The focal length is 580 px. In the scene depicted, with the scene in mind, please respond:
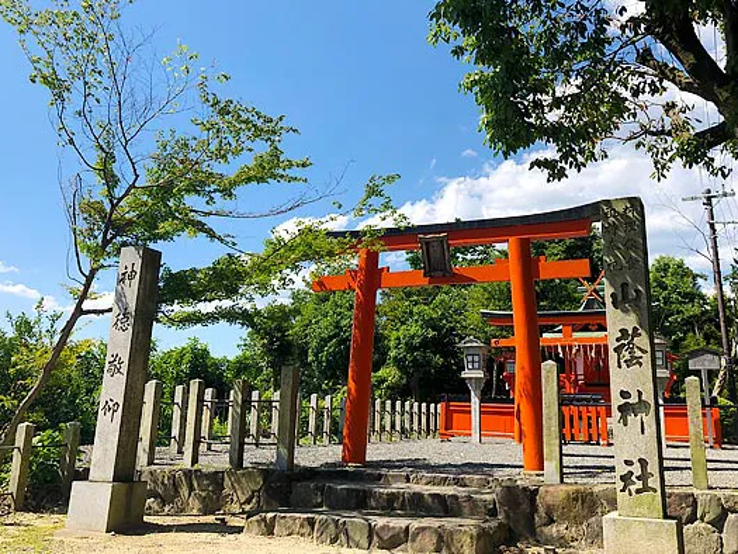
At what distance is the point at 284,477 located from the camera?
819 centimetres

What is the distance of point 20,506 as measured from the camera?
7.99 metres

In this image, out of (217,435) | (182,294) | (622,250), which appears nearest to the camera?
(622,250)

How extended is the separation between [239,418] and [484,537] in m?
4.04

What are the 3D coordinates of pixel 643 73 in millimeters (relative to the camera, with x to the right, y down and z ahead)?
(3350, -2481, 6996)

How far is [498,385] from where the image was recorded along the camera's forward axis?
28218 mm

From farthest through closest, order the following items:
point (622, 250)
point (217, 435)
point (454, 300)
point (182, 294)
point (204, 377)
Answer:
point (454, 300)
point (204, 377)
point (217, 435)
point (182, 294)
point (622, 250)

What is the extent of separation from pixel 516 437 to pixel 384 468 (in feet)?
15.6

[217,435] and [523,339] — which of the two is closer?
[523,339]

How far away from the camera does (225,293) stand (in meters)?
8.92

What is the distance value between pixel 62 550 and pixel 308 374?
2119 centimetres

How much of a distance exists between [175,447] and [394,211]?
6.02 m

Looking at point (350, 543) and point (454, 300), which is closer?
point (350, 543)

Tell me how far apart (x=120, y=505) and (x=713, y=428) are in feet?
41.5

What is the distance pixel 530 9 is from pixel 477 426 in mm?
10474

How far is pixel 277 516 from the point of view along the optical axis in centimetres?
681

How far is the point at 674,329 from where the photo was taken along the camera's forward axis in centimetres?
2846

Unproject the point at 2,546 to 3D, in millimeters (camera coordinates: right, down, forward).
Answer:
(-3639, 2675, 5927)

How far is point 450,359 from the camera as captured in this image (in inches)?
928

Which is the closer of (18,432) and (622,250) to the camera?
(622,250)

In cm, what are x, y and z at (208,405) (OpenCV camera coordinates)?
(-289, 233, 1065)

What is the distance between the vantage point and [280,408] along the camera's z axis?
28.0ft

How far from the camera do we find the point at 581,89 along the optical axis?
693 cm
